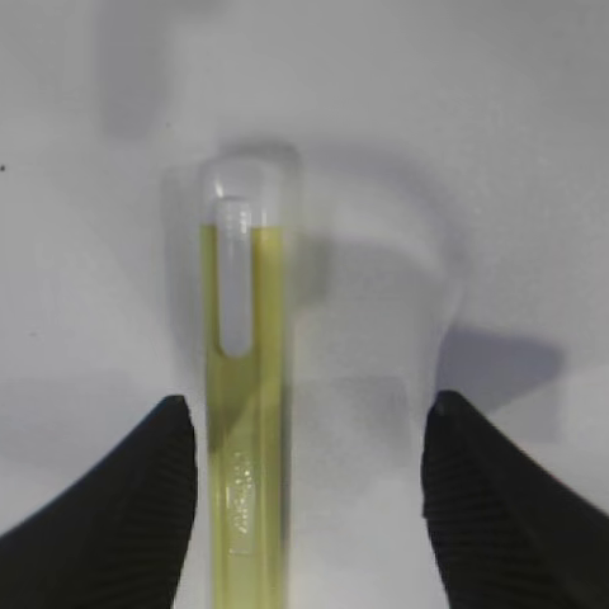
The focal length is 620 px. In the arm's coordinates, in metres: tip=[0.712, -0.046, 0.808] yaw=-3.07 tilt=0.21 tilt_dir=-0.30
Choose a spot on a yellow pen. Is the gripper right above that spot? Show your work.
Yellow pen: pixel (242, 419)
Going straight down, the gripper lands at: (313, 384)
Offset right in the picture ≈ -0.015 m
Offset up in the picture ≈ -0.007 m
Picture right, in the arm's axes = (cos(yaw), sin(yaw)) = (cos(-3.07), sin(-3.07)) = (-0.997, -0.072)
Picture up, in the arm's axes = (-sin(yaw), cos(yaw)) = (0.072, -0.997)
Move = offset right × picture right + offset up × picture up = -0.015 × (-0.997, -0.072) + (-0.007) × (0.072, -0.997) = (0.014, 0.008) m
Target = tip + move = (0.712, -0.046) + (0.014, 0.008) = (0.726, -0.038) m
Length of the move = √(0.014² + 0.008²) = 0.016 m
Lined up (within 0.02 m)? 0.016 < 0.02, so yes
